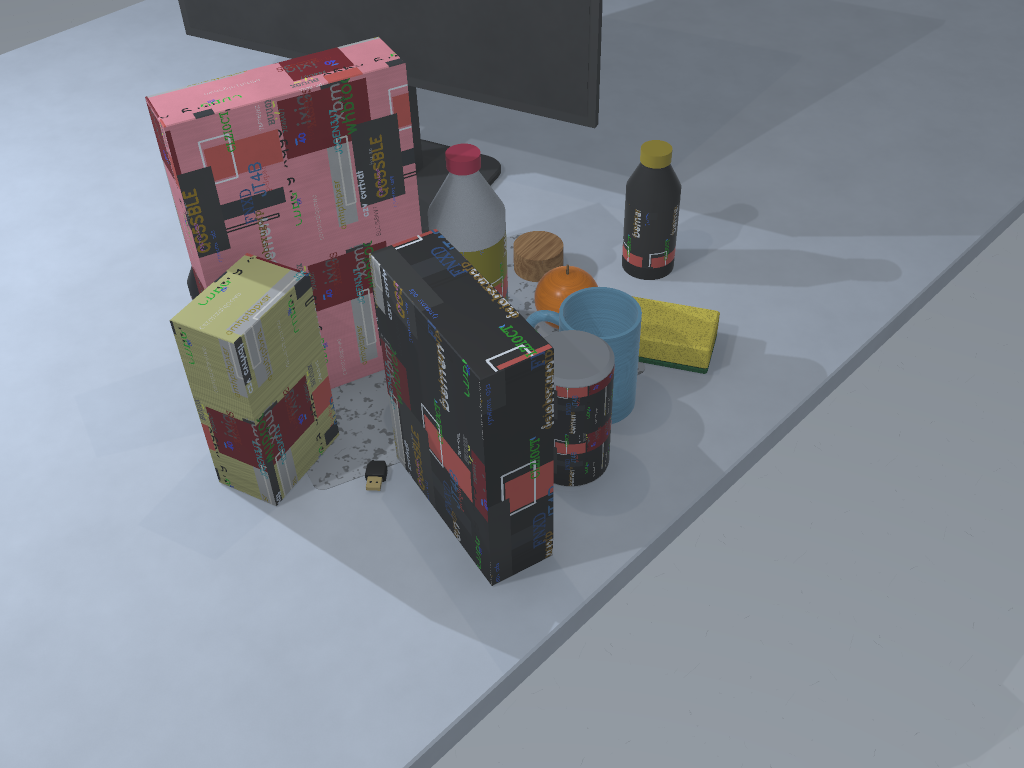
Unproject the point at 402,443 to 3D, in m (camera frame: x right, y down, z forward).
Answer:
(-0.091, 0.049, 0.912)

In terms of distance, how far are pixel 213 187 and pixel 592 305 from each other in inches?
13.09

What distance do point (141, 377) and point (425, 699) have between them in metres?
0.45

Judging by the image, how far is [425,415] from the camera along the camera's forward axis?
82.6 cm

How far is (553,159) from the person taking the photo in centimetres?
128.9

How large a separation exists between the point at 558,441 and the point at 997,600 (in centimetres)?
99.3

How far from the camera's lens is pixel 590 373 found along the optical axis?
33.02 inches

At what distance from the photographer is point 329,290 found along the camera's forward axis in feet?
3.08

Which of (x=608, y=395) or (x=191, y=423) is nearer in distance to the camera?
(x=608, y=395)

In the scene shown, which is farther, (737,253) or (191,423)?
(737,253)

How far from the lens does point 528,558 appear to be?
848 mm

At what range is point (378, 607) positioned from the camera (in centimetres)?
83.4

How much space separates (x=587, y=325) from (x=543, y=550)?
22.1 centimetres

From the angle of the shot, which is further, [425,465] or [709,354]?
[709,354]

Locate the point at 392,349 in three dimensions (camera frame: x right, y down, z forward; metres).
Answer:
(-0.091, -0.026, 0.835)

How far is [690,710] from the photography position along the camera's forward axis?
145.8 cm

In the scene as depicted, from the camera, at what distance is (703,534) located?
65.86 inches
